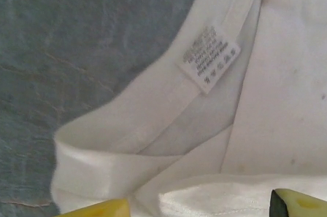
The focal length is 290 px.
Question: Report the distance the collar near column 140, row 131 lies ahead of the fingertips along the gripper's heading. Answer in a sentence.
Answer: Along the gripper's pointing direction, the collar near column 140, row 131 lies ahead of the fingertips by 5.7 cm.

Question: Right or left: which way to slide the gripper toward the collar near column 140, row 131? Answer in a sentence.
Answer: Aligning the TCP with the collar near column 140, row 131 requires a shift to the left.

